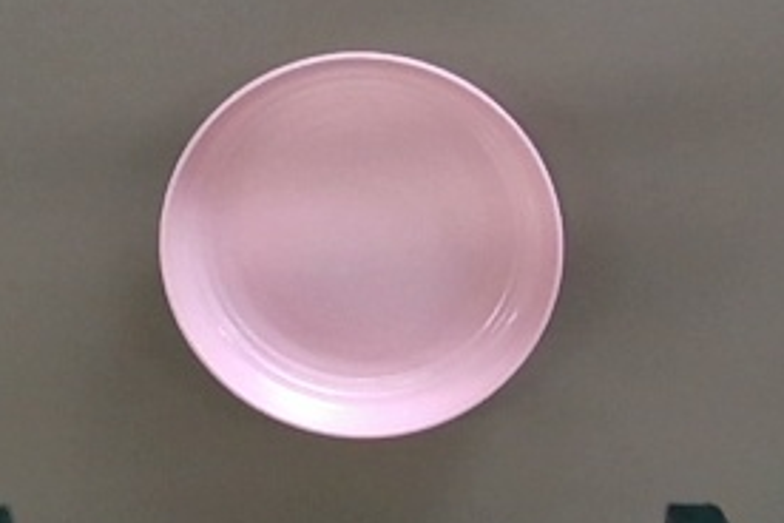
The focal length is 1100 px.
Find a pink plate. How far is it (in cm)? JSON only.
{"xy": [362, 214], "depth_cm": 55.9}
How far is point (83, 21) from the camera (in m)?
0.541
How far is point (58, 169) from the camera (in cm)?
55.7
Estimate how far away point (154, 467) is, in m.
0.590
